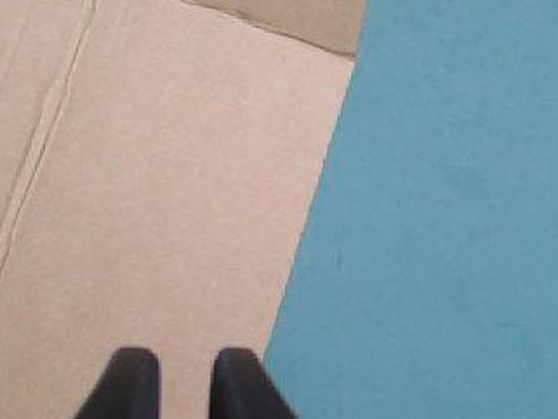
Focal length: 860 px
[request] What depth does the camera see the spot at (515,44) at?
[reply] 13.3 inches
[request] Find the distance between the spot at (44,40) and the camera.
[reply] 12.0 inches
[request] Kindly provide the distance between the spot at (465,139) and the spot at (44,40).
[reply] 6.3 inches
